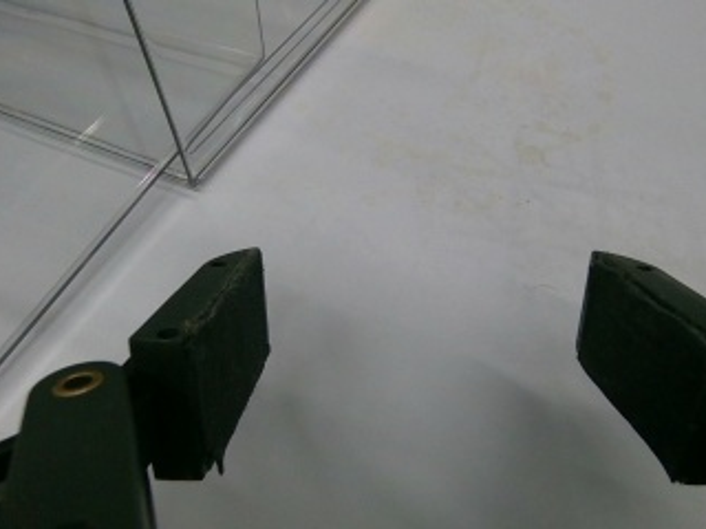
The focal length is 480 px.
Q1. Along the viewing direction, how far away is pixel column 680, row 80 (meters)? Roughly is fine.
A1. Roughly 0.19 m from the viewpoint.

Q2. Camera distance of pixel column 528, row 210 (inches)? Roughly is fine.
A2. 6 in, roughly.

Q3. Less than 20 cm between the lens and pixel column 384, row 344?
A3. Yes.

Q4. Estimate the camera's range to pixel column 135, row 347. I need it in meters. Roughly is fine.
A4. 0.07 m from the camera.

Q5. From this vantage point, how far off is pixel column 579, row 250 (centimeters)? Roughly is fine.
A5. I'd estimate 14 cm.

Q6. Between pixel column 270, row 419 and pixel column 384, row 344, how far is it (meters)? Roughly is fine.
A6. Around 0.03 m, point to point.

